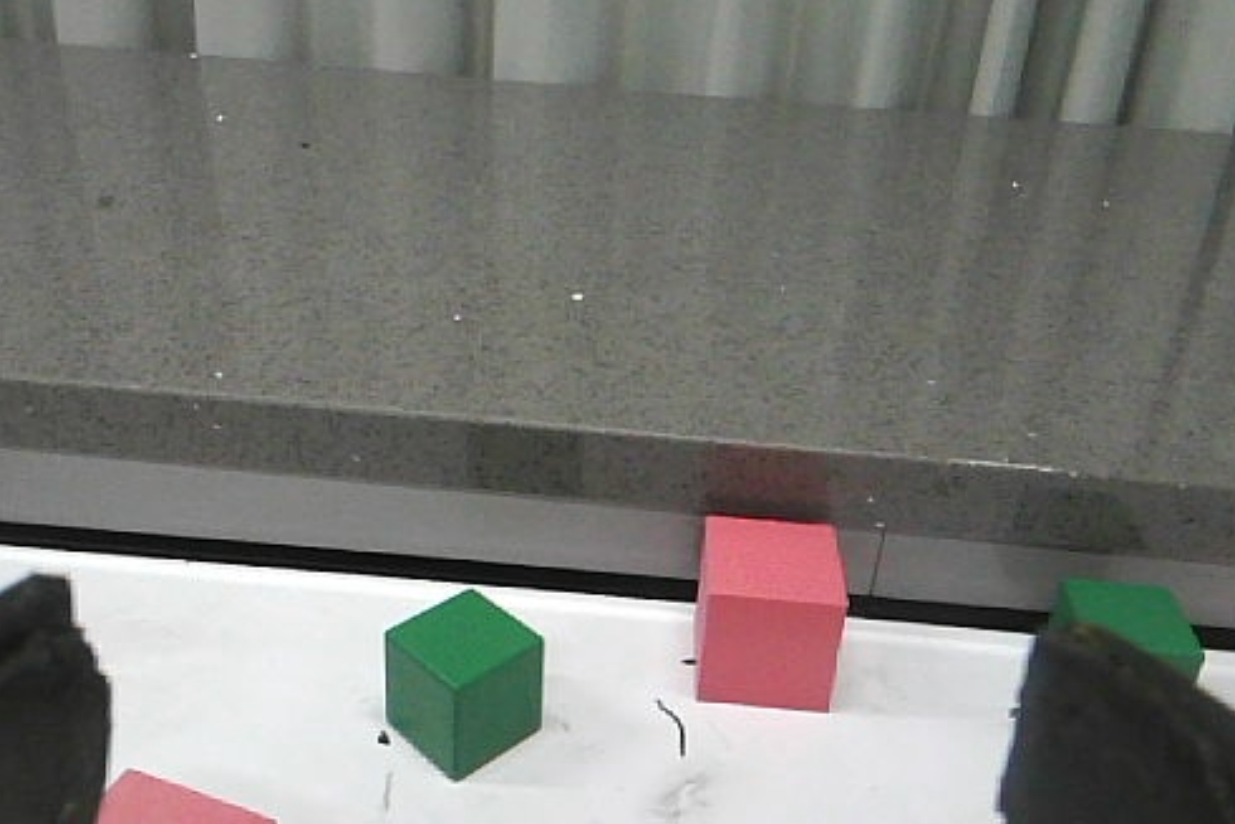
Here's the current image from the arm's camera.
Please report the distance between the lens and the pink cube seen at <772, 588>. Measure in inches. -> I'd estimate 20.8 in.
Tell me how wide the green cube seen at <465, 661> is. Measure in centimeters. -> I'd estimate 7.4 cm.
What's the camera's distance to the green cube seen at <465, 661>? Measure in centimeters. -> Approximately 49.4 cm.
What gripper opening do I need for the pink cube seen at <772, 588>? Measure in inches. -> 2.4 in wide.
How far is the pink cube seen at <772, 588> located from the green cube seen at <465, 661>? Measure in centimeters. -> 13.5 cm
